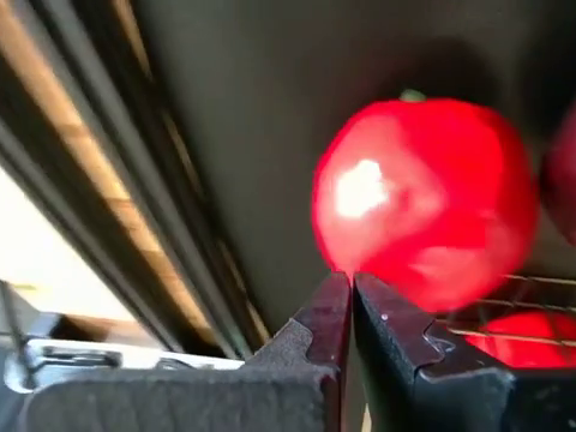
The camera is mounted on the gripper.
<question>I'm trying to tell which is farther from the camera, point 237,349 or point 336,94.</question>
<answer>point 237,349</answer>
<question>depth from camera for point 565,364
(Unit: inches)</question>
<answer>roughly 6.5 inches</answer>
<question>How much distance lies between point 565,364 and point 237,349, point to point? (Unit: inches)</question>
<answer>roughly 7.5 inches</answer>
